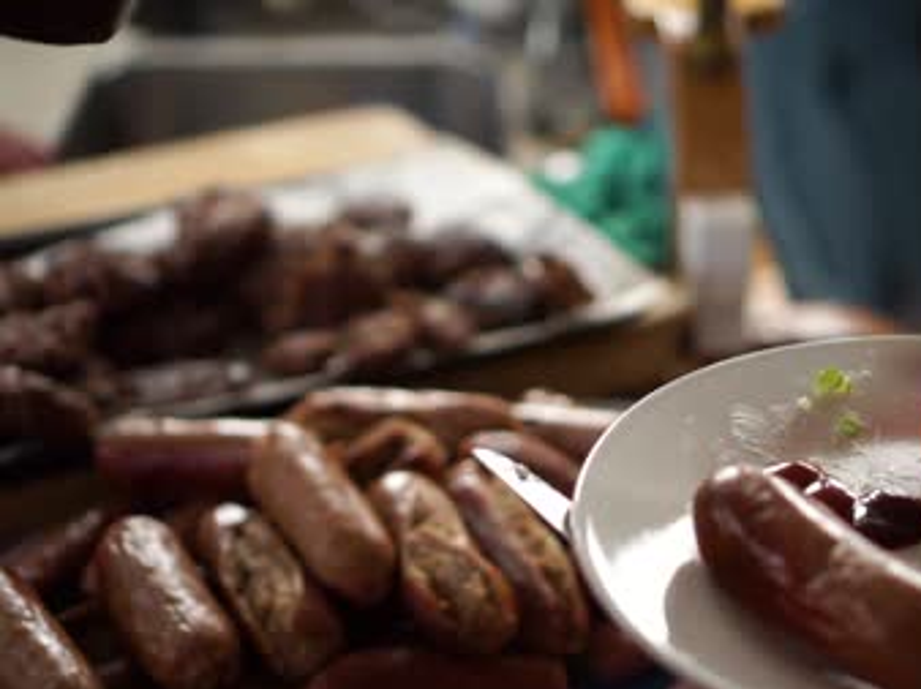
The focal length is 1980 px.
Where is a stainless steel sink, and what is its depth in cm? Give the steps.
Location: (284, 85)
Endpoints: (77, 107), (497, 74)
Span in pixels = √((497 - 77)² + (107 - 74)²) = 421 px
True span ≈ 36.4 cm
Depth = focal length · true span / span in pixels = 1980 · 36.4 / 421 = 171.2 cm
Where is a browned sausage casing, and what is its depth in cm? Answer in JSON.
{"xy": [837, 589], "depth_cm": 65.2}
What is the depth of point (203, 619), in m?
0.823
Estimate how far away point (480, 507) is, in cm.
87.3
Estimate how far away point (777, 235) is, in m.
1.864
